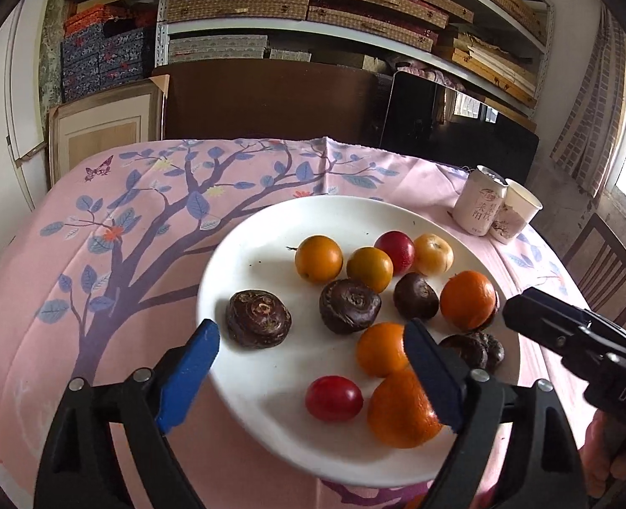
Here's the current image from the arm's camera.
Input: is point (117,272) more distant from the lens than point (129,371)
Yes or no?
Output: Yes.
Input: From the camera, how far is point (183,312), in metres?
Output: About 0.171m.
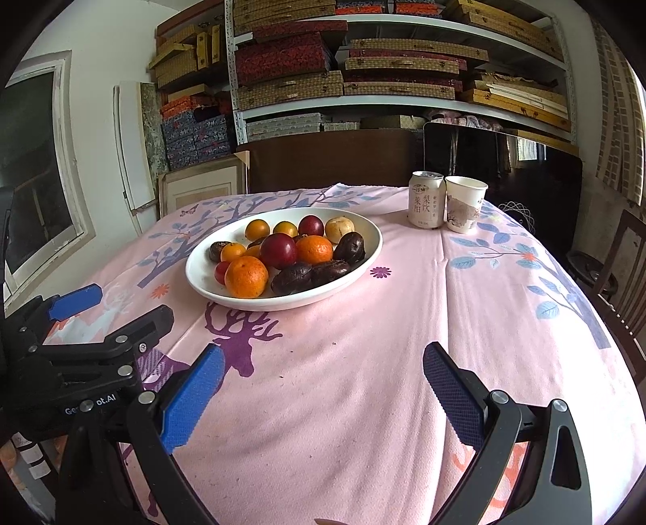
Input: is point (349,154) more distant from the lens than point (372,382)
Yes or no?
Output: Yes.
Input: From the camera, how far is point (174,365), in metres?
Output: About 0.196m.
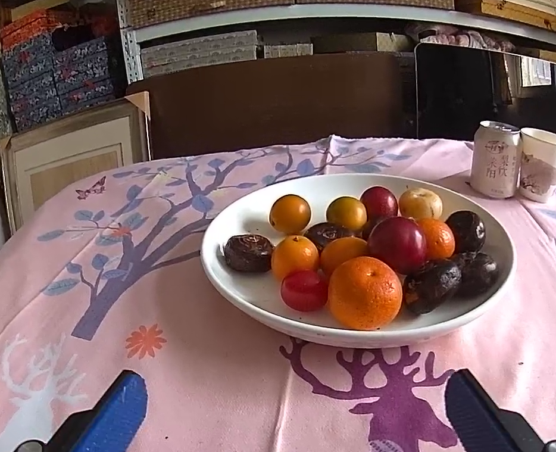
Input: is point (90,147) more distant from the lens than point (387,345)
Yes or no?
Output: Yes.
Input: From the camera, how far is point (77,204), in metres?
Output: About 0.505m.
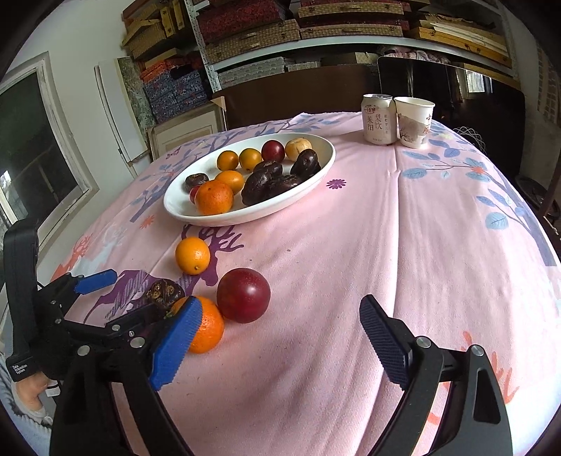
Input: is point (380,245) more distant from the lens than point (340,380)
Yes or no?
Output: Yes.
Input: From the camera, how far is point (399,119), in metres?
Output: About 0.286m.
